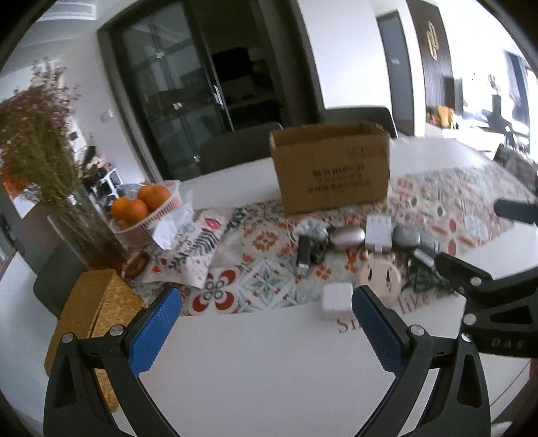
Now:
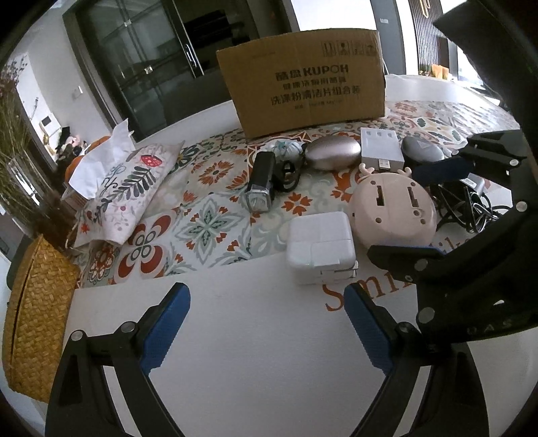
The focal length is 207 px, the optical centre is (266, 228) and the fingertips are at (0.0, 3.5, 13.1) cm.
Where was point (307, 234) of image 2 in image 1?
[331, 295]
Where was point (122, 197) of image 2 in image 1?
[196, 253]
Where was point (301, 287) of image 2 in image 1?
[327, 321]
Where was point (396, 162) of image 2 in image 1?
[386, 247]
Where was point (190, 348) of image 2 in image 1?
[261, 356]
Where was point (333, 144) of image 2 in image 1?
[348, 233]
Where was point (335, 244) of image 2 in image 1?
[345, 300]
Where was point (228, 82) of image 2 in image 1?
[278, 173]
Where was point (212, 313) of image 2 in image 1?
[275, 335]
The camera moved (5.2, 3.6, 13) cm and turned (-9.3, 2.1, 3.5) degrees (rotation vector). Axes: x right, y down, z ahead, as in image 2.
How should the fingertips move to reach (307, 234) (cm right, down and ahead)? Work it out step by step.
Match in image 1: (331, 295)
Lens distortion: too large to triangulate
Depth by eye ≈ 13.4 cm
Right of the camera = (x − centre x) × depth / focal length = (307 − 266) × 13.4 / 207 = 2.7 cm
Down from the camera = (y − centre y) × depth / focal length = (234 − 228) × 13.4 / 207 = 0.4 cm
From the fingertips = (right, down, depth) − fingertips = (2.7, 0.4, 13.4) − (0.0, 3.5, 13.1) = (2.7, -3.1, 0.3) cm
Between the fingers? no
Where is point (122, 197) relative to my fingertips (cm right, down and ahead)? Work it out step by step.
Match in image 1: (196, 253)
Lens distortion: too large to triangulate
Depth by eye ≈ 22.2 cm
Right of the camera ≈ -18.9 cm
Down from the camera ≈ -4.2 cm
From the fingertips = (right, down, depth) − fingertips = (-18.9, -4.2, 22.2) − (0.0, 3.5, 13.1) = (-18.9, -7.7, 9.1) cm
Between the fingers? no
